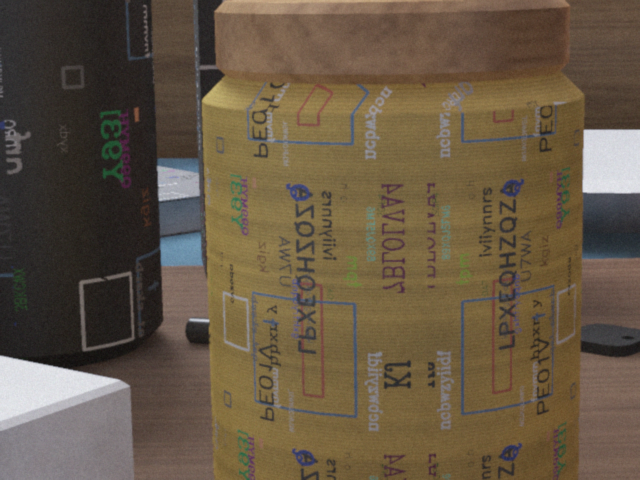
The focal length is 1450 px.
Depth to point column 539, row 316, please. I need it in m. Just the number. 0.28
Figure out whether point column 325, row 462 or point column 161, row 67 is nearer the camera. point column 325, row 462
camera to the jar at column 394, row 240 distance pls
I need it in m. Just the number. 0.27
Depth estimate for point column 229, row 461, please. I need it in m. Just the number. 0.30
